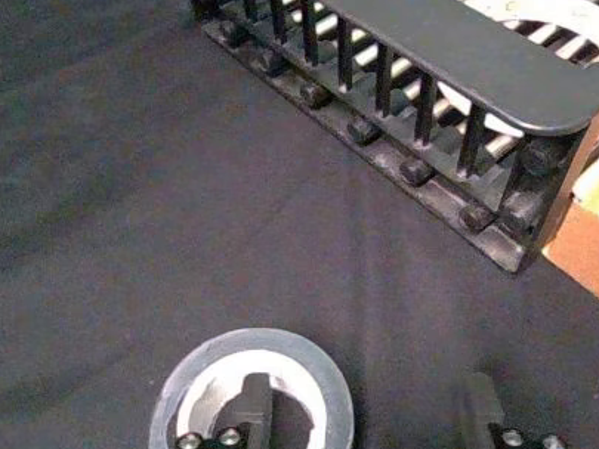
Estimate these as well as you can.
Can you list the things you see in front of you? I can see a roll of tape, a black frame with metal rollers, part of a brown box, and a dark cloth beneath them.
How much distance separates the camera from the spot at pixel (193,31)? No need to be exact. 0.32 m
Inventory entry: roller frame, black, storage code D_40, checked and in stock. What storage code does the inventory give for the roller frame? The storage code is D_40.
Looking at this photo, is the spot at pixel (472,316) or the spot at pixel (219,111) farther from where the picture was taken? the spot at pixel (219,111)
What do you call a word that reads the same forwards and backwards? A palindrome
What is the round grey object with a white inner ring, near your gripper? It is a roll of tape.
Can you tell how far the spot at pixel (241,164) is from the camera? No need to be exact. 0.26 m
What is the distance between the camera and the silver tape at pixel (315,393)? No need to be exact. 0.18 m
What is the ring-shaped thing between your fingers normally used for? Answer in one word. Sticking
